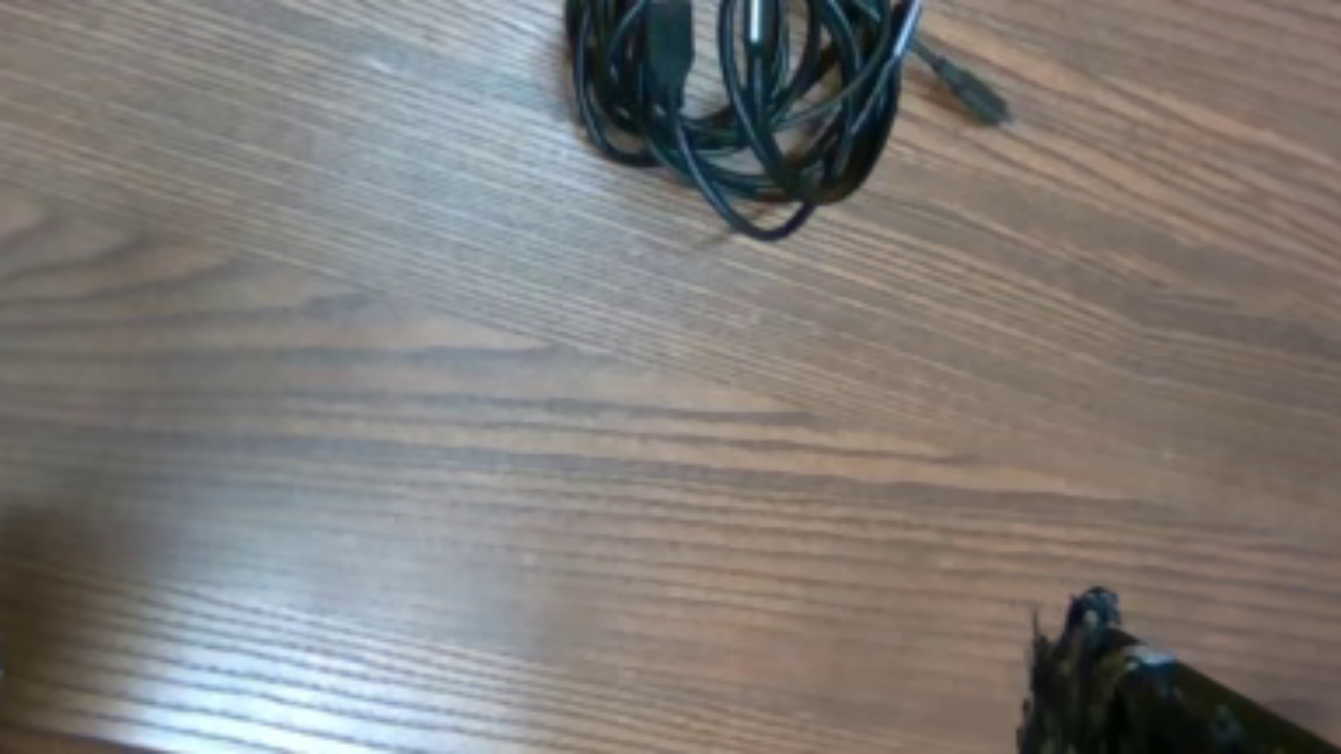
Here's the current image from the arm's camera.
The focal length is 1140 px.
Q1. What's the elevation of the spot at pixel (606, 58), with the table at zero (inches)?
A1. 1.1 inches

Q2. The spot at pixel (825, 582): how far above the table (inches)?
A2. 0.0 inches

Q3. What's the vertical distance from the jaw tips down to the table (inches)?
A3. 12.8 inches

